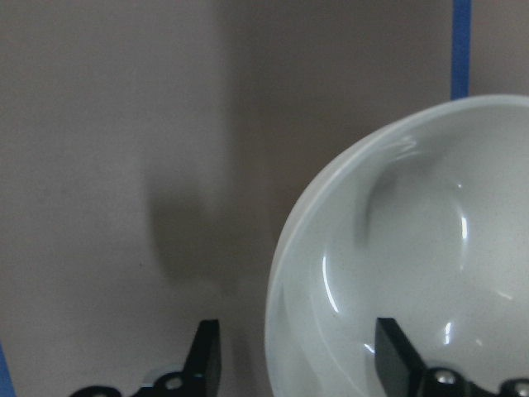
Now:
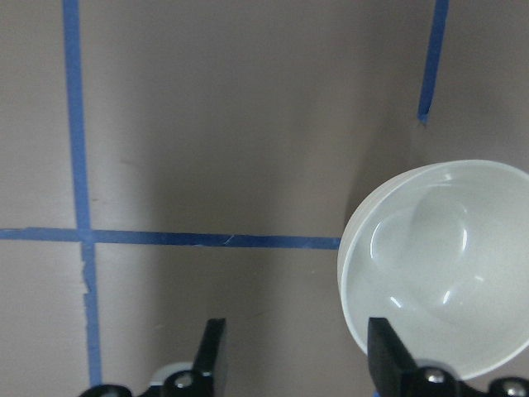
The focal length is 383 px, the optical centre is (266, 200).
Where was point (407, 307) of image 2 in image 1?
out of view
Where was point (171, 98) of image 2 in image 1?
out of view
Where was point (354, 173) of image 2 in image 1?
out of view
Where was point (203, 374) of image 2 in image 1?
on the gripper
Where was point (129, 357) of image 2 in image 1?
out of view
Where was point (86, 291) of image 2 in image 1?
out of view
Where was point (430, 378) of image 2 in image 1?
on the gripper
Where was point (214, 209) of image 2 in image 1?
out of view
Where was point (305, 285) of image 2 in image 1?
out of view
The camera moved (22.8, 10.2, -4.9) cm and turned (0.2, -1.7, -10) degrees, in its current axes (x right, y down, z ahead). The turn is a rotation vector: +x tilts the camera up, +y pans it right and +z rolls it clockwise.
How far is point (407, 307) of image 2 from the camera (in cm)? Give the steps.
Match in image 1: out of view, so can't triangulate
Depth by eye ≈ 30.7 cm
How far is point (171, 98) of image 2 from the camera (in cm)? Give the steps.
Match in image 1: out of view, so can't triangulate
Depth by eye ≈ 26.4 cm
